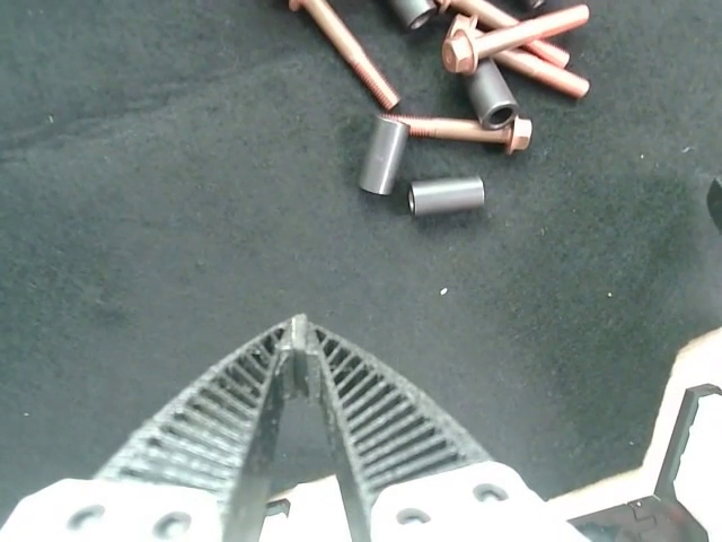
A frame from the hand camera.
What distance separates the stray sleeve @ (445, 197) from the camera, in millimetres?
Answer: Its depth is about 243 millimetres.
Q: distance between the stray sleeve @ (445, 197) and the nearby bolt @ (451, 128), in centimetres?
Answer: roughly 3.3 centimetres
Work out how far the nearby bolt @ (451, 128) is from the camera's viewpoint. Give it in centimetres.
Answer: The nearby bolt @ (451, 128) sits about 24.4 centimetres away.
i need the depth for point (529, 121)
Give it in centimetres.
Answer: Estimated at 24.1 centimetres.
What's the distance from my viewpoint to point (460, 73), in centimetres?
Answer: It's about 24.4 centimetres away.
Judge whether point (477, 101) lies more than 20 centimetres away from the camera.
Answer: yes
